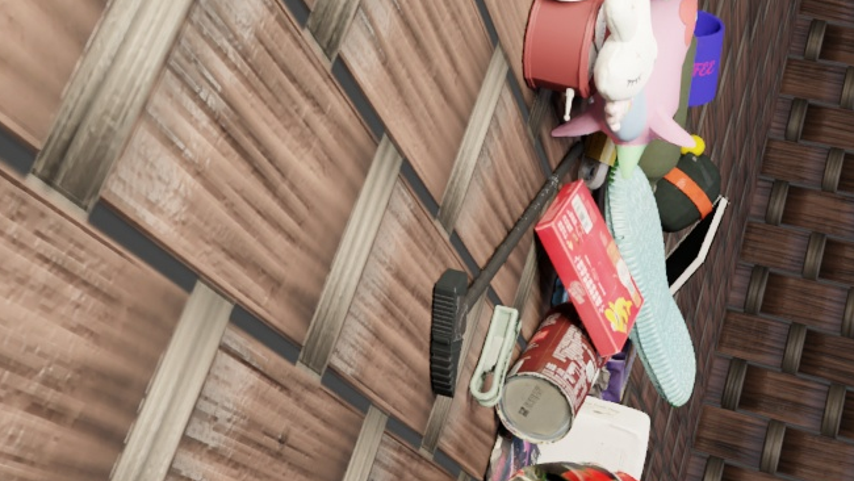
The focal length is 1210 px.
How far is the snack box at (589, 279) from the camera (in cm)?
105.8
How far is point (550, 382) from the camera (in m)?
1.01
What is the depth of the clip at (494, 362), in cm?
93.3
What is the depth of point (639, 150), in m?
1.21
